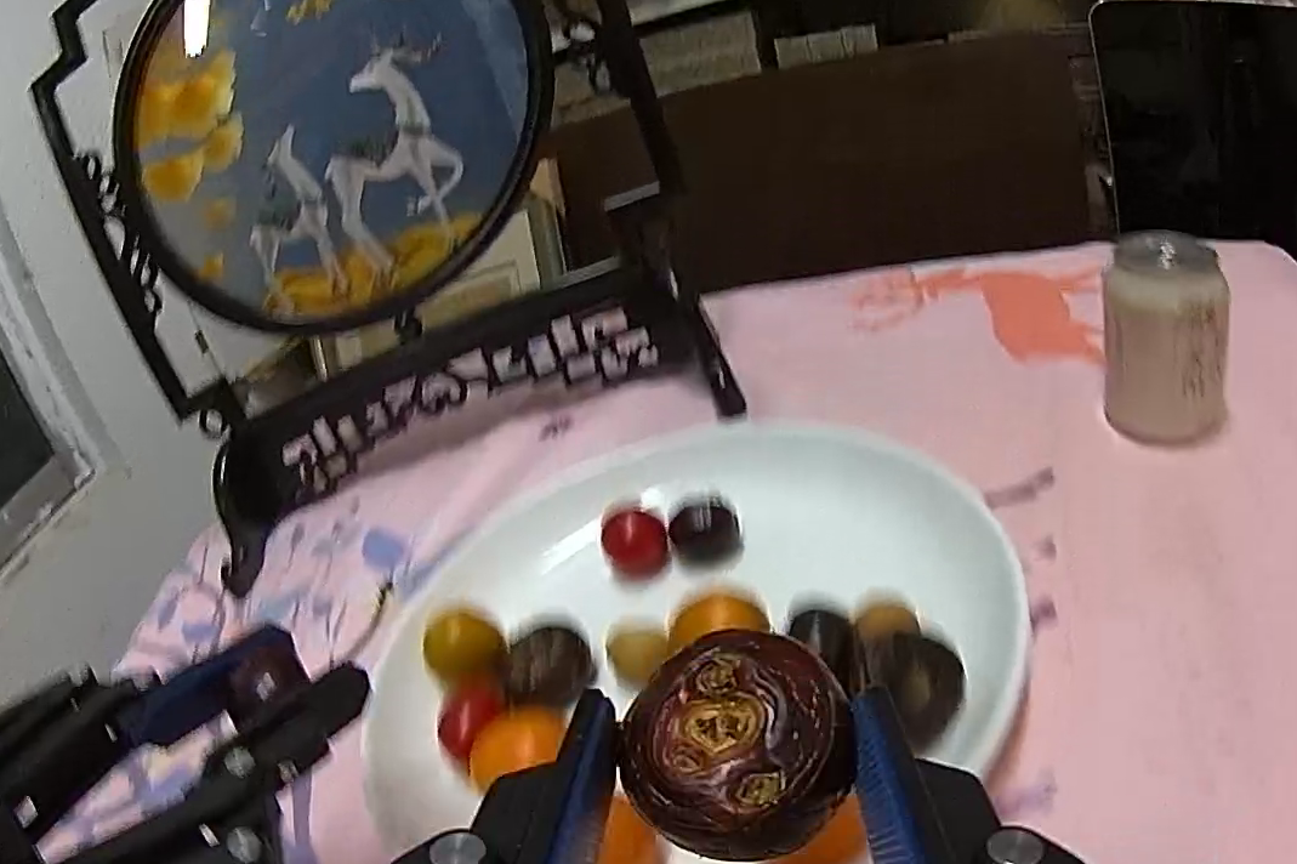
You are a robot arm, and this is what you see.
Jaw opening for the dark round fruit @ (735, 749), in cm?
3.8

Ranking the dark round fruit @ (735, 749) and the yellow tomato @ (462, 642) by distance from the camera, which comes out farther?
yellow tomato

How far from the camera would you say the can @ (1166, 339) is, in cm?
28.8

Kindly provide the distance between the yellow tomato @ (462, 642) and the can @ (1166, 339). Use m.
0.329

